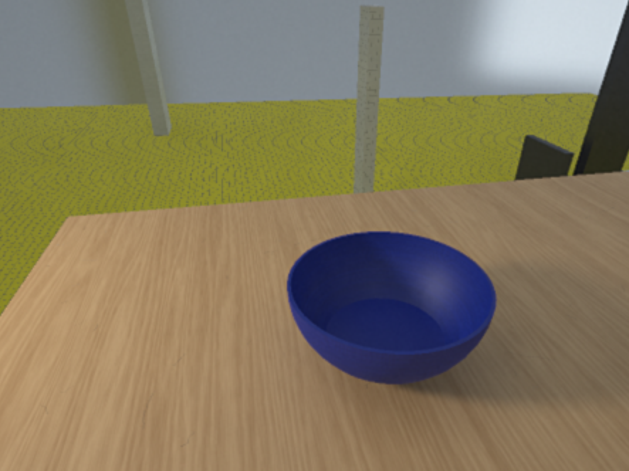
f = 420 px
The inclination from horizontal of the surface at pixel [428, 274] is 63 degrees.
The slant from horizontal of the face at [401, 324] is 0 degrees.
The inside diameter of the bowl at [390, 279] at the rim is 121 mm.
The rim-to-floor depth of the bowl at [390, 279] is 44 mm.
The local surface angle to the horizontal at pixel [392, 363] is 82 degrees.
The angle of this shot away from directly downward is 61 degrees.
